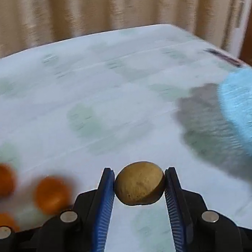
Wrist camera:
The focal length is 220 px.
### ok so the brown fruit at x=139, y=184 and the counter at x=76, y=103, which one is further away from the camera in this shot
the counter

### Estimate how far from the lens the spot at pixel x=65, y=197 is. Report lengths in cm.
20.5 centimeters

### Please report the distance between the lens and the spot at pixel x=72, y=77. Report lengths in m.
0.399 meters

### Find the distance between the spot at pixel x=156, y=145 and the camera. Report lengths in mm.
282 millimeters

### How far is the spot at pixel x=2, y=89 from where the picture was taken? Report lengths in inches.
14.9 inches

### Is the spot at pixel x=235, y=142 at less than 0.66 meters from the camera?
yes

